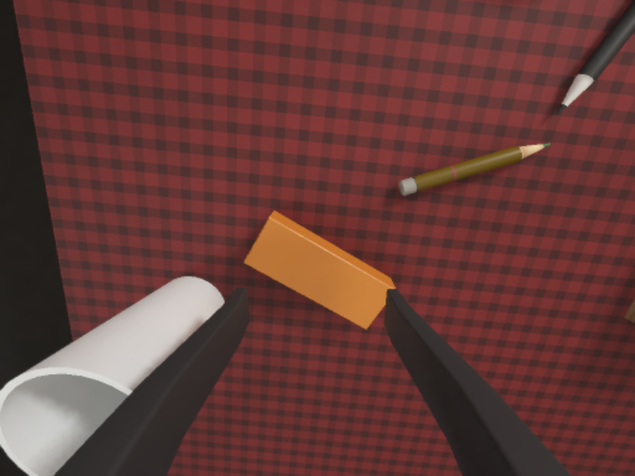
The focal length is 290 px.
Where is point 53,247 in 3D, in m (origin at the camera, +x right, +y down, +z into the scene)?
(-0.424, 0.015, 0.462)

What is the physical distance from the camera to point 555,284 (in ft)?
0.69

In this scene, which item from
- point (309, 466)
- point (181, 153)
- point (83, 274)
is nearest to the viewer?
point (181, 153)

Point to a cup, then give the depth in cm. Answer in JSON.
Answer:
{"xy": [104, 355], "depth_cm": 11.9}

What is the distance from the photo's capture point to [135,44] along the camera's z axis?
0.556ft

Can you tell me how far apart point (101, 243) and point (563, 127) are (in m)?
0.32

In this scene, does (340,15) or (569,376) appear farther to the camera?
(569,376)

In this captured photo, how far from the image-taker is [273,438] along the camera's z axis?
0.26 metres

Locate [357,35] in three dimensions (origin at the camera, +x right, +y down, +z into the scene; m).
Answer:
(0.023, -0.117, 0.166)

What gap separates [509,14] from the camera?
0.530 ft

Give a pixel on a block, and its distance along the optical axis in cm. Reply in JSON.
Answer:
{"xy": [319, 270], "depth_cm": 18.8}

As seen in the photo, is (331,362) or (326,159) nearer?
(326,159)

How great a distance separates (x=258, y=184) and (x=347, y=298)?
97mm

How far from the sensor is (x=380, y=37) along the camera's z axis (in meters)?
0.17

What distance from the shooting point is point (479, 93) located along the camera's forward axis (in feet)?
0.57

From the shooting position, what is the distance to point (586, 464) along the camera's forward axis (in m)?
0.26

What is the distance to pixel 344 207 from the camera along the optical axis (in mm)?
196

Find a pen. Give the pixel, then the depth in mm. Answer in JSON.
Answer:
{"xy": [468, 169], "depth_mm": 177}

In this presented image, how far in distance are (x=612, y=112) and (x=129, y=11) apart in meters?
0.29

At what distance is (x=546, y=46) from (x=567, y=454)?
1.088 feet
